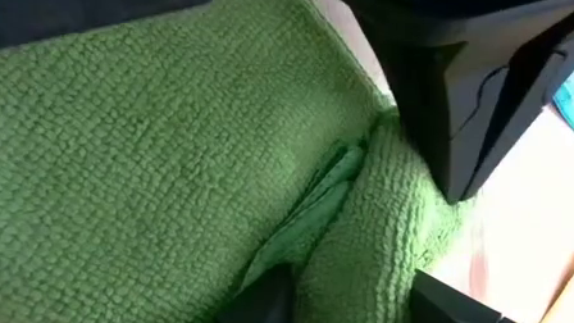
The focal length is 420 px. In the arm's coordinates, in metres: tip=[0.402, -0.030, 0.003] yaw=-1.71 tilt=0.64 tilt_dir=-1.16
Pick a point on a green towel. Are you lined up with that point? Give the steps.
Green towel: at (162, 174)
Going straight down, the gripper lands at: (340, 279)
Gap right in the image ≈ -0.046 m
Gap up in the image ≈ 0.028 m
Image right, in the arm's axes = (cos(yaw), sin(yaw)) = (cos(-1.71), sin(-1.71)) = (-0.139, -0.990)
Image up, in the arm's axes = (-sin(yaw), cos(yaw)) = (0.990, -0.139)
Move = gap right · image right + gap up · image up = -0.046 · (-0.139, -0.990) + 0.028 · (0.990, -0.139) = (0.034, 0.042) m
Target = tip + move = (0.402, -0.030) + (0.034, 0.042) = (0.436, 0.012) m
Length of the move = √(0.034² + 0.042²) = 0.054 m
Lined up (within 0.02 m)? 0.054 ≥ 0.02, so no
